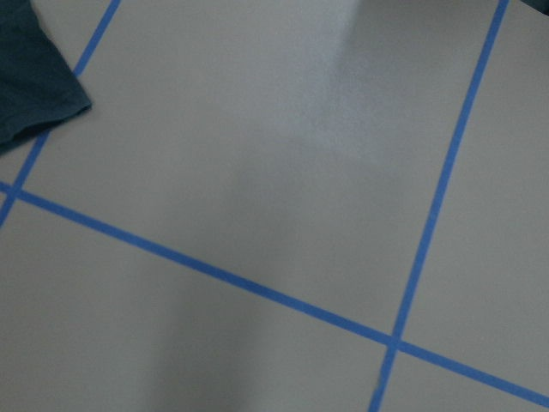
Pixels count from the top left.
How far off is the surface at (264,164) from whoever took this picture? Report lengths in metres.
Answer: 0.409 metres
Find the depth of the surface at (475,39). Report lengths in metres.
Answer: 0.442 metres
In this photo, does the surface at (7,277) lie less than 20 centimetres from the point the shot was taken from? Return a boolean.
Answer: False
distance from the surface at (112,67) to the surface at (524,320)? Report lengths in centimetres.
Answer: 49.5 centimetres
